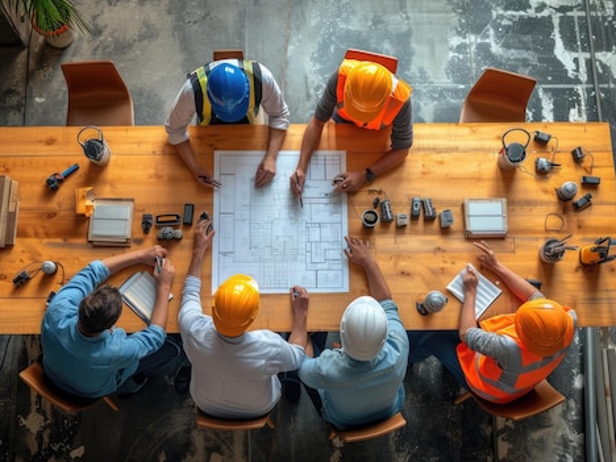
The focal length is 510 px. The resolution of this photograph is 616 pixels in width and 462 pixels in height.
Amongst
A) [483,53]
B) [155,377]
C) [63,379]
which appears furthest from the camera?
[483,53]

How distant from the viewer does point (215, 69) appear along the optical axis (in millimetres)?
2329

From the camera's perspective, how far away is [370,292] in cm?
251

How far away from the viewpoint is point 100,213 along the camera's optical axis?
253 centimetres

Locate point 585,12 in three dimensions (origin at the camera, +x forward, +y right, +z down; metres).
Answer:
(3.93, 2.08, -1.64)

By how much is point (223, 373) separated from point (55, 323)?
73 centimetres

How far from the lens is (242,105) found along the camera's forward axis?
248 centimetres

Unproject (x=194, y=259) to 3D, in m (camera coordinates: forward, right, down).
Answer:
(2.47, -0.55, 0.14)

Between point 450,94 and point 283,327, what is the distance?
2.24 m

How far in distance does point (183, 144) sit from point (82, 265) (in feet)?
2.55

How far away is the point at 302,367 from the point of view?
237 centimetres

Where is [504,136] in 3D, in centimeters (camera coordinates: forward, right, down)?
(272, 102, -49)

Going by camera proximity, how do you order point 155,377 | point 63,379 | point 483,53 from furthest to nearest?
point 483,53, point 155,377, point 63,379

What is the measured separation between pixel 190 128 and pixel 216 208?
0.46 meters

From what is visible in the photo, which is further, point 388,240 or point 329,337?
point 329,337

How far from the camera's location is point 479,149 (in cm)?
272

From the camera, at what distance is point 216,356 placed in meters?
2.19

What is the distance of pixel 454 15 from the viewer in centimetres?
389

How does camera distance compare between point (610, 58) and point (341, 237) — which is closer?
point (341, 237)

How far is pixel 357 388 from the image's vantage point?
2174 millimetres

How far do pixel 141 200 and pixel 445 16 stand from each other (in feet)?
8.87

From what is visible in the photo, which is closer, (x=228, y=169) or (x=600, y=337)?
(x=228, y=169)

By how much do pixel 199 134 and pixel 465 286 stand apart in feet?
5.06
